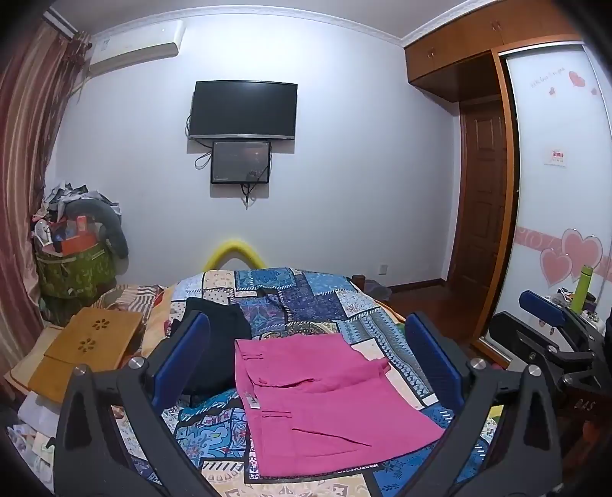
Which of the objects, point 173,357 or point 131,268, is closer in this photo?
point 173,357

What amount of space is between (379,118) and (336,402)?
77.56 inches

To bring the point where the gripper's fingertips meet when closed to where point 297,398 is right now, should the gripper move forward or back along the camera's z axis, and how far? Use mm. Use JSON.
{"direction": "forward", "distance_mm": 225}

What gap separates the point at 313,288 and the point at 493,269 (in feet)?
5.900

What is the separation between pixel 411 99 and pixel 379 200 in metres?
1.064

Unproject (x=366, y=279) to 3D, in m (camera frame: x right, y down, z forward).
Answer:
(0.524, 0.292, 2.034)

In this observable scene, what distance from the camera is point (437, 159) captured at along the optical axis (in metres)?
1.950

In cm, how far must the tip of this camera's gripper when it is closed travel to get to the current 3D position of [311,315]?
70.4

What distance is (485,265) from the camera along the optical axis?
5.649 feet

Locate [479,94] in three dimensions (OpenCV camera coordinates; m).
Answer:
(1.616, -1.426, 1.391)

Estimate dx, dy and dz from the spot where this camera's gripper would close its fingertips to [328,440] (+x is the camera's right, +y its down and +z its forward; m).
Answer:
(0.029, 0.230, 0.108)

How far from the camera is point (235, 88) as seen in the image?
1.285m

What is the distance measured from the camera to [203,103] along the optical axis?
1.254m

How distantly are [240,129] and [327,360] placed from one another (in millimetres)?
1438

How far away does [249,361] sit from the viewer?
0.462m

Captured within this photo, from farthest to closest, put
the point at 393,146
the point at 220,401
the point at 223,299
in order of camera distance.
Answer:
the point at 393,146
the point at 223,299
the point at 220,401

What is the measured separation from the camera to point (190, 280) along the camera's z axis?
0.898 meters

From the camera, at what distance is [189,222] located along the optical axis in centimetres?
150.6

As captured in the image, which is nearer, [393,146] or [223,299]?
[223,299]

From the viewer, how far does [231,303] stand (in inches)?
32.07

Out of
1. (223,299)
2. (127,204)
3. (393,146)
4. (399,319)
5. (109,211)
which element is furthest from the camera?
(393,146)

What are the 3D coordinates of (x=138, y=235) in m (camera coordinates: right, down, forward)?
(-1.246, -0.085, 1.409)

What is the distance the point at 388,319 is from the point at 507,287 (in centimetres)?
101.3

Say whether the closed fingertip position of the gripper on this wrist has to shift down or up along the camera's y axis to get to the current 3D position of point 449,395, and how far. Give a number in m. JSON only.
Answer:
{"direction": "down", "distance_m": 0.025}

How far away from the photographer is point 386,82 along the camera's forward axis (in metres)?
1.608

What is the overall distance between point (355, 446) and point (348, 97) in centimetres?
199.6
